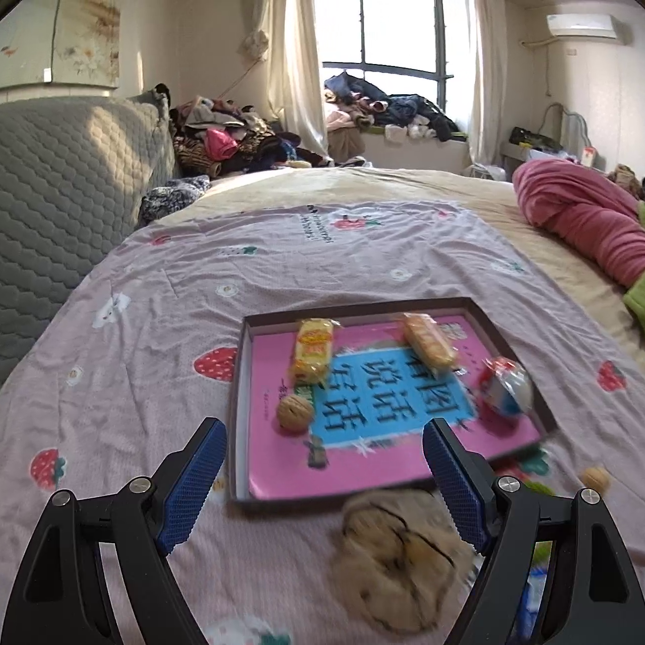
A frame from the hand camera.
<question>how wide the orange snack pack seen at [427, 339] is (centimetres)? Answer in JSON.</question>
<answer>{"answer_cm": 4.0}</answer>
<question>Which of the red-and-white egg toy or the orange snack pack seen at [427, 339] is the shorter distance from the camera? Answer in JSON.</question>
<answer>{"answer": "red-and-white egg toy"}</answer>
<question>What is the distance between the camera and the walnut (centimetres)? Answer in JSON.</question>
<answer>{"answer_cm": 26.8}</answer>
